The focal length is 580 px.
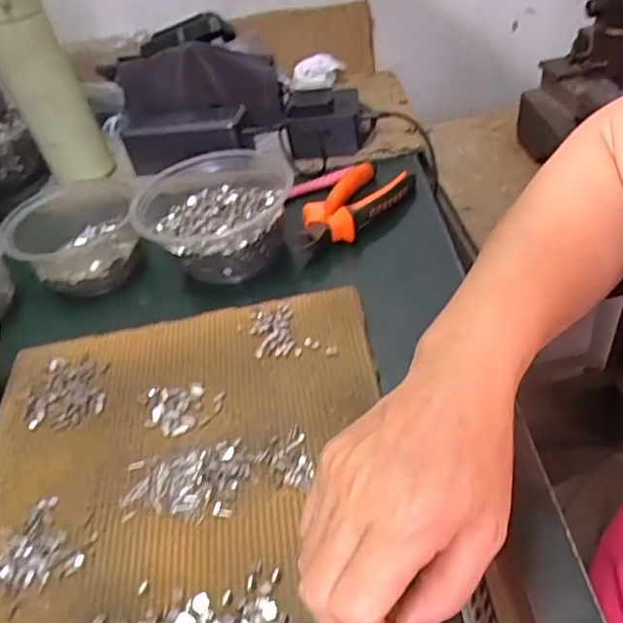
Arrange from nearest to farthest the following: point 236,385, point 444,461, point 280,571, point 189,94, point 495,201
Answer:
point 444,461 < point 280,571 < point 236,385 < point 495,201 < point 189,94

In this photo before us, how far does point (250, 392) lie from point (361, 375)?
0.254 ft

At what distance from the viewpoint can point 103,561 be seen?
1.071 feet

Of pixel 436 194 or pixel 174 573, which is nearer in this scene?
pixel 174 573

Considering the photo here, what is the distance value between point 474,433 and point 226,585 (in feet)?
0.533

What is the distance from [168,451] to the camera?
0.376 metres

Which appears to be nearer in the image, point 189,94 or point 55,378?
point 55,378

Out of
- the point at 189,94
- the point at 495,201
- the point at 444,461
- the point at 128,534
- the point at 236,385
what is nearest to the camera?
the point at 444,461

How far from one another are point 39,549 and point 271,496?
13.4 centimetres

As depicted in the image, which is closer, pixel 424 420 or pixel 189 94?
pixel 424 420

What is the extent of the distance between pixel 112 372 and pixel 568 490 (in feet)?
1.175

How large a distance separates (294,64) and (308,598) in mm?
700

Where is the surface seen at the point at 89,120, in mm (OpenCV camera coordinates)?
(-228, -196, 645)

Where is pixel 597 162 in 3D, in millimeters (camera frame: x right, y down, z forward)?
(166, -86, 329)

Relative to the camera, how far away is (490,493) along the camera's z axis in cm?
22.4

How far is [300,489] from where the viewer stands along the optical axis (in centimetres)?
33.5

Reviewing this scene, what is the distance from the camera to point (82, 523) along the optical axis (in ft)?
1.141

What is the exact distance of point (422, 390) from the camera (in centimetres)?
25.2

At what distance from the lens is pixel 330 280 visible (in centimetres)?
52.6

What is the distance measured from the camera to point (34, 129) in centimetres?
64.3

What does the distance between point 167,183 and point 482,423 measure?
1.534 feet

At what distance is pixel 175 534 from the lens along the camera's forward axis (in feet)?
1.085

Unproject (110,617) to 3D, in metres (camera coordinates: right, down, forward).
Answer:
(-0.104, 0.159, 0.301)
